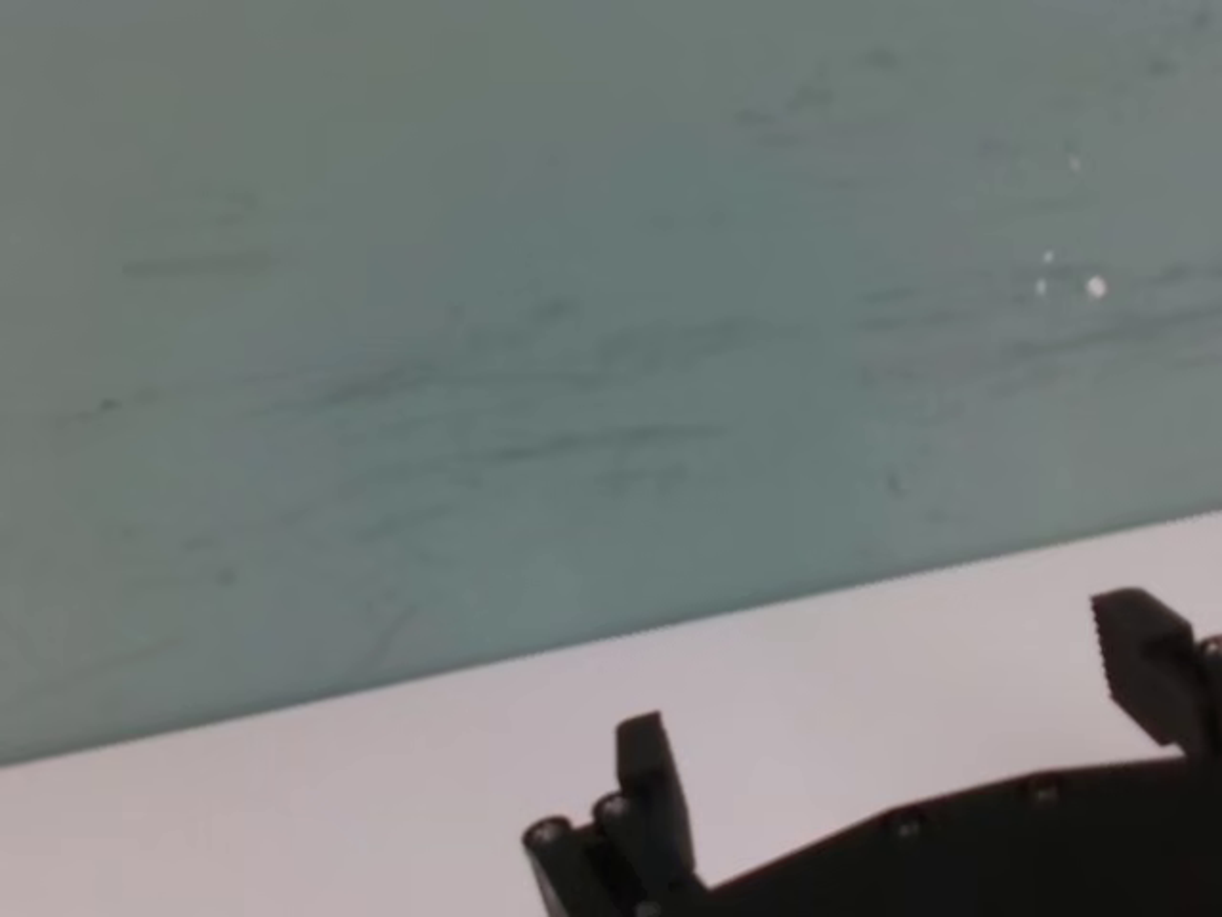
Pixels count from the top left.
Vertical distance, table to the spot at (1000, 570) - 0.000 meters
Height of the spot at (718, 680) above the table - 0.000 meters
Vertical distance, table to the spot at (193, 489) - 0.114 meters
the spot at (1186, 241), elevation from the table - 0.135 meters
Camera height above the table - 0.234 meters
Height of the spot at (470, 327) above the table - 0.162 meters
